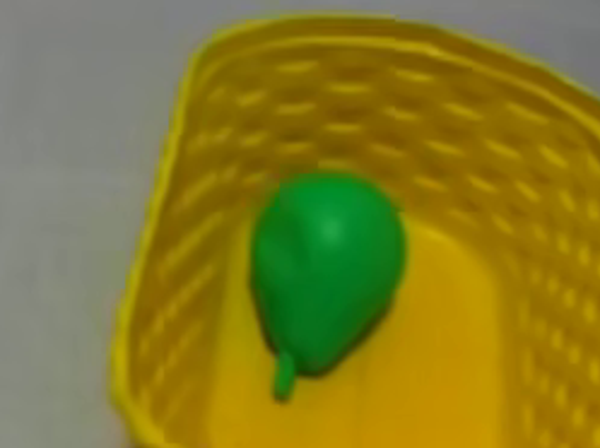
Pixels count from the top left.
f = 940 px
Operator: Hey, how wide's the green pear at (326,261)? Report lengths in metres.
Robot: About 0.059 metres across.
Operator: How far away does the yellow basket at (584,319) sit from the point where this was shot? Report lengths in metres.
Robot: It's 0.358 metres away.
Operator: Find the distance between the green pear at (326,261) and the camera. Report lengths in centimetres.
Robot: 35.3 centimetres, roughly.
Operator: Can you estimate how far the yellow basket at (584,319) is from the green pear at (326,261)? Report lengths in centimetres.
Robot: Estimated: 10.4 centimetres.
